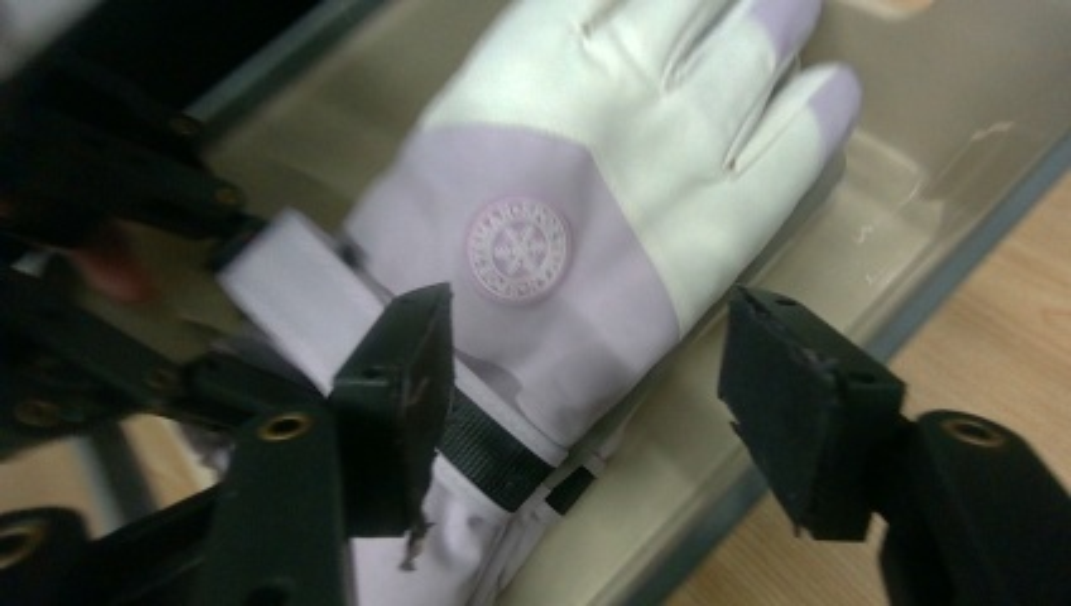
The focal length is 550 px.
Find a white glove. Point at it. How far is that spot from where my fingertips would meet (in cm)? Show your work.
Where the fingertips would meet: pixel (578, 334), depth ≈ 11.2 cm
White glove: pixel (599, 175), depth ≈ 15.2 cm
Ahead = object depth − fingertip depth = 15.2 − 11.2 = 4.0 cm
Right of the fingertips ≈ 0.9 cm
Down from the fingertips ≈ -4.2 cm
Distance = √(ahead² + right² + down²) = √(4.0² + 0.9² + (-4.2)²) = 5.9 cm
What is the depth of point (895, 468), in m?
0.07
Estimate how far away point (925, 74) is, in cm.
17.9
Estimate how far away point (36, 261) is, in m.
0.14
